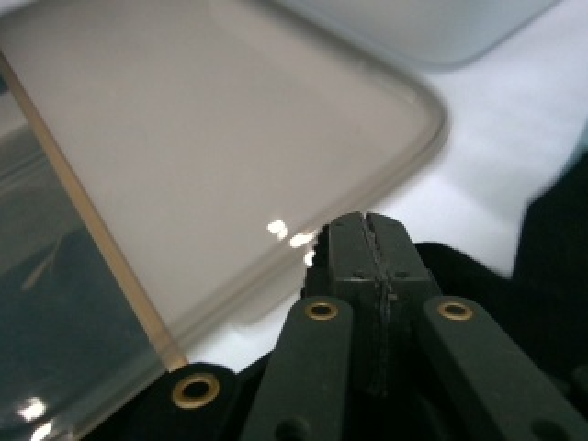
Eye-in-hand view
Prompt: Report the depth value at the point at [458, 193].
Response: The camera is 16.3 centimetres from the point at [458, 193].

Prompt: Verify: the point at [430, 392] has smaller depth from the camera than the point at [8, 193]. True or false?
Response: true

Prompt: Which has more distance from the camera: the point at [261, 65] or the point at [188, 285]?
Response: The point at [261, 65] is the farther one.

